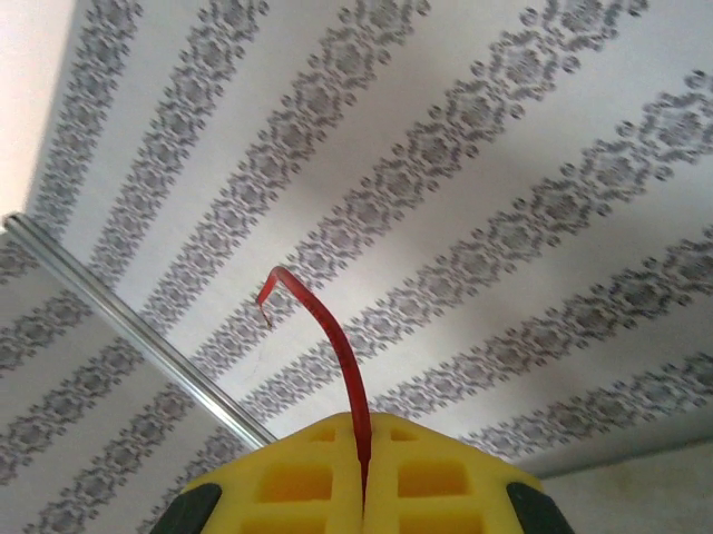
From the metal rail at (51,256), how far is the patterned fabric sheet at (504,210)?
Measured point to point, the metal rail at (51,256) and the patterned fabric sheet at (504,210) are 32.7 inches apart.
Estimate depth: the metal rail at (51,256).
The camera is separated from the metal rail at (51,256) by 32.9 inches.
